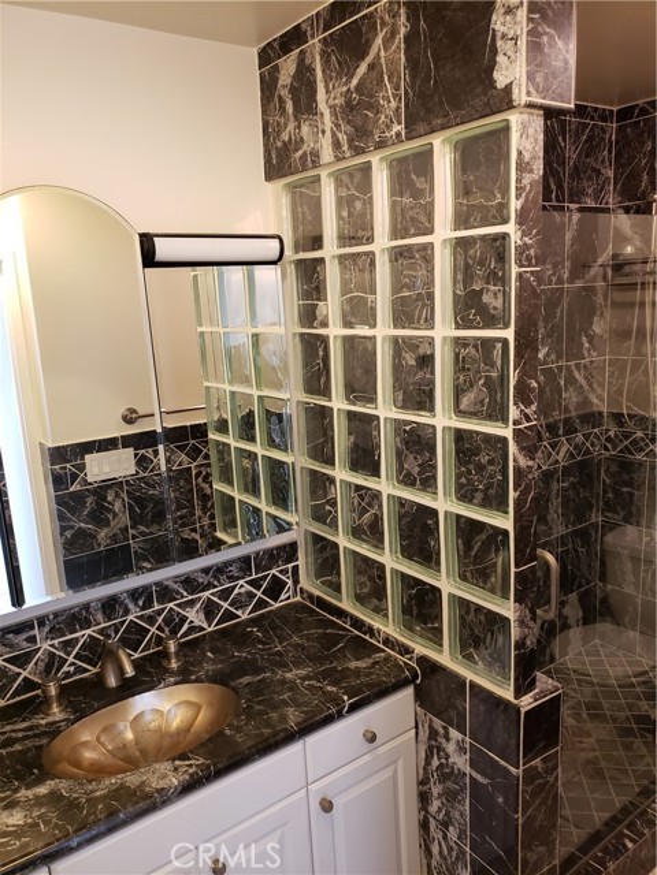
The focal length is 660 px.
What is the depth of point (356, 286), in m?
1.66
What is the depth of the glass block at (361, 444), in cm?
179.6
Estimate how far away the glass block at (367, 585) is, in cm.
186.5
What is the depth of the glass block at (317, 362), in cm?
189.3
